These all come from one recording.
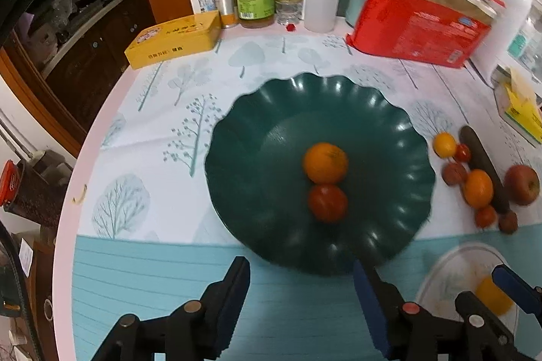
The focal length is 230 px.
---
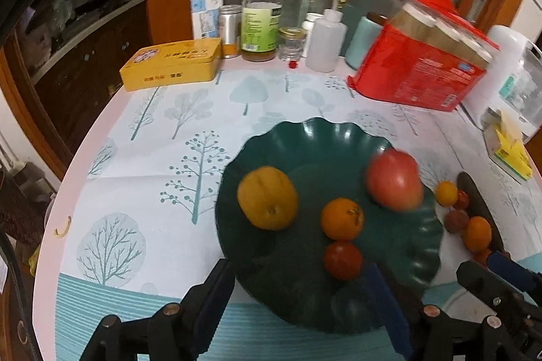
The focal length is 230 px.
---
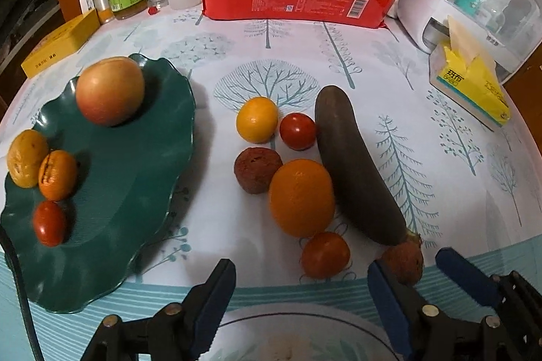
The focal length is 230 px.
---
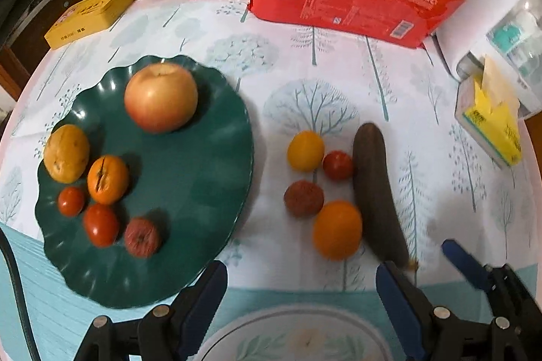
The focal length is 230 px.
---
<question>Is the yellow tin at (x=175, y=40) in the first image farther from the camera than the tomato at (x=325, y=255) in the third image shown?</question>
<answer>yes</answer>
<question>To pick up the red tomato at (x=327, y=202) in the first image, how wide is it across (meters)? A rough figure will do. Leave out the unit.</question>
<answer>0.04</answer>
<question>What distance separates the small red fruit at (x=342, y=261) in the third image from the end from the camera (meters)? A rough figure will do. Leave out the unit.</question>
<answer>0.19</answer>
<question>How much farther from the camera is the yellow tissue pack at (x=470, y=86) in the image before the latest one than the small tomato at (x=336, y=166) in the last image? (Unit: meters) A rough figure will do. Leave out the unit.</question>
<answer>0.03</answer>
